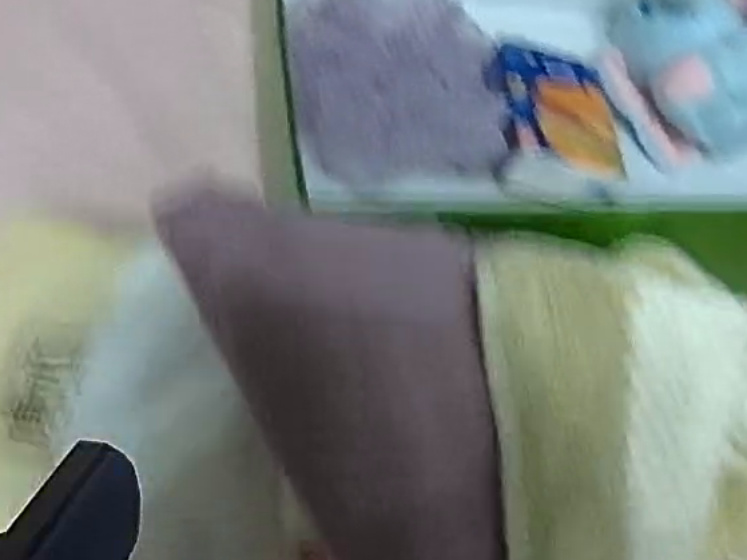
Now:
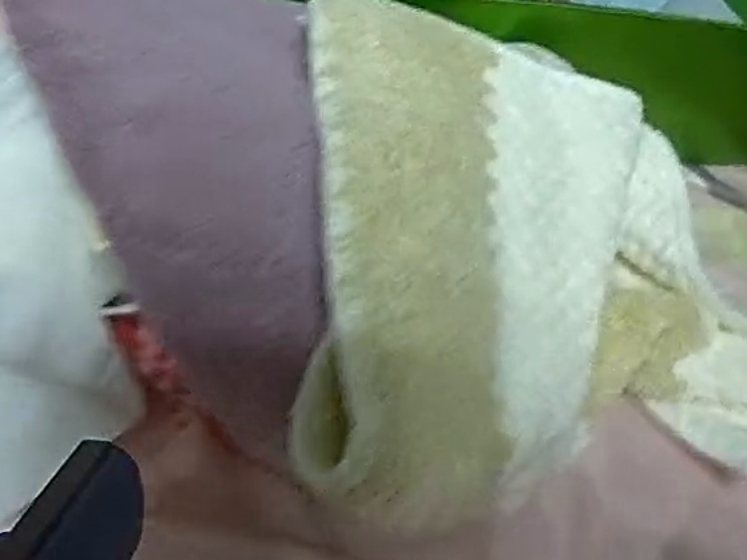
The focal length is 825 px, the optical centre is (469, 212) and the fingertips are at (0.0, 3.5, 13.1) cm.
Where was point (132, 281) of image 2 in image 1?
[324, 532]
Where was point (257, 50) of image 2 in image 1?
[429, 305]
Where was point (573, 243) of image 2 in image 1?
[694, 462]
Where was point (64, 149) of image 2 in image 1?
[253, 406]
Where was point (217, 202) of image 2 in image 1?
[397, 456]
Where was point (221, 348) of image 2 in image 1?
out of view
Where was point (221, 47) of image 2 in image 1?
[396, 304]
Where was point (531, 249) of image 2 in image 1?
[660, 477]
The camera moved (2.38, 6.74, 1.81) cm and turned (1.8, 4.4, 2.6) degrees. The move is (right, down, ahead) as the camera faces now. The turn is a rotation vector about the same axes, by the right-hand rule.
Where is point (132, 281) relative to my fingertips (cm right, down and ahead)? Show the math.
Match in image 1: (324, 532)
Lens distortion: too large to triangulate
Depth ≈ 13.6 cm
Right of the camera ≈ -5.9 cm
Down from the camera ≈ 1.2 cm
Offset = (right, down, depth) - fingertips = (-5.9, 1.2, 13.6) - (0.0, 3.5, 13.1) = (-5.9, -2.3, 0.5) cm
Between the fingers? no
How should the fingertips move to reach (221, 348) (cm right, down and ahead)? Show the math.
Match in image 1: out of view, so can't triangulate
Depth ≈ 13.7 cm
Right of the camera ≈ -4.3 cm
Down from the camera ≈ 2.3 cm
Offset = (right, down, depth) - fingertips = (-4.3, 2.3, 13.7) - (0.0, 3.5, 13.1) = (-4.3, -1.2, 0.6) cm
Between the fingers? maybe
